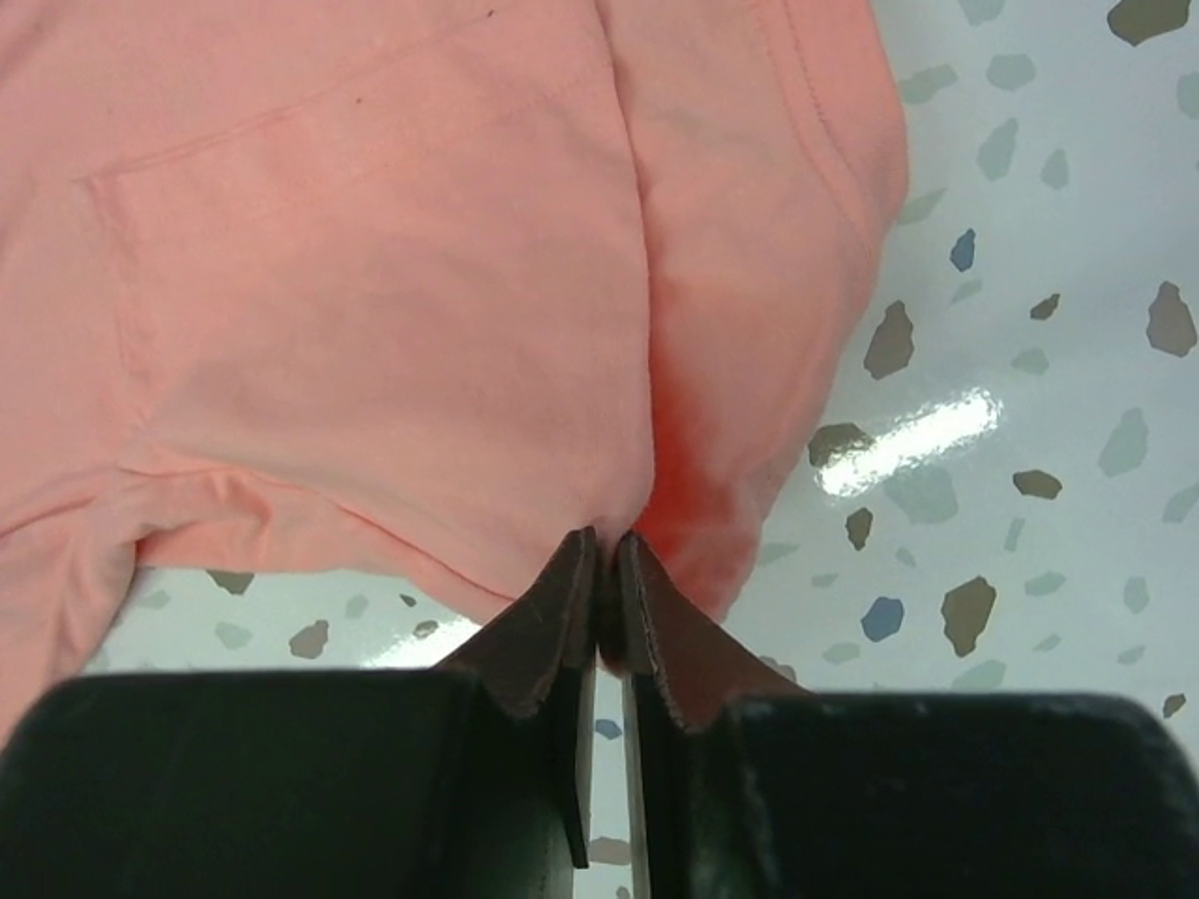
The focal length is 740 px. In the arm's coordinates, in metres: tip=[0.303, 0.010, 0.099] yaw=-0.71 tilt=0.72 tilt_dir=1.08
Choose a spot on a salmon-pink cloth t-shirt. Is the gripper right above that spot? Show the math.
Salmon-pink cloth t-shirt: at (418, 289)
Going straight down, the gripper lands at: (650, 487)
Offset right in the picture ≈ -0.075 m
Offset up in the picture ≈ 0.057 m
Picture right, in the arm's axes = (cos(yaw), sin(yaw)) = (cos(-0.71), sin(-0.71)) = (0.758, -0.652)
Picture up, in the arm's axes = (-sin(yaw), cos(yaw)) = (0.652, 0.758)
Move = offset right · picture right + offset up · picture up = -0.075 · (0.758, -0.652) + 0.057 · (0.652, 0.758) = (-0.020, 0.092) m
New position = tip + move = (0.303, 0.010) + (-0.020, 0.092) = (0.283, 0.102) m
Distance to move = √((-0.020)² + 0.092²) = 0.094 m
Lined up (within 0.02 m)? 0.094 ≥ 0.02, so no
